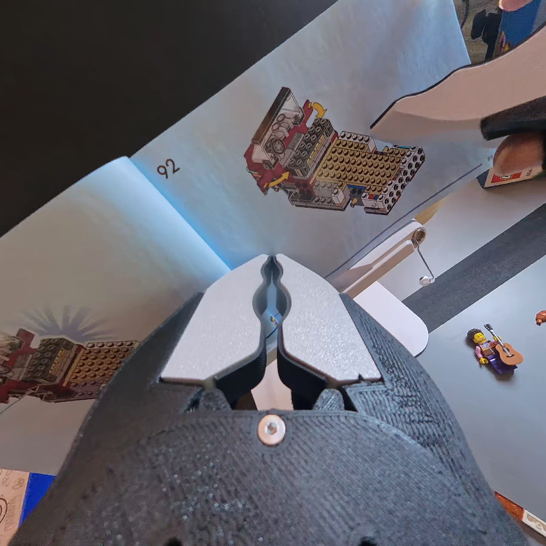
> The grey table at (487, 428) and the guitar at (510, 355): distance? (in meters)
About 0.069 m
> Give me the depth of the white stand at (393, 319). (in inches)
About 11.2 in
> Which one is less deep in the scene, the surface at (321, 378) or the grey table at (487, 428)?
The surface at (321, 378)
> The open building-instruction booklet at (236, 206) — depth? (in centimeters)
About 12.6 cm
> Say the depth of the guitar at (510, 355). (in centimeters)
About 21.1 cm
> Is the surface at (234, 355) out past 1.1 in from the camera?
Yes
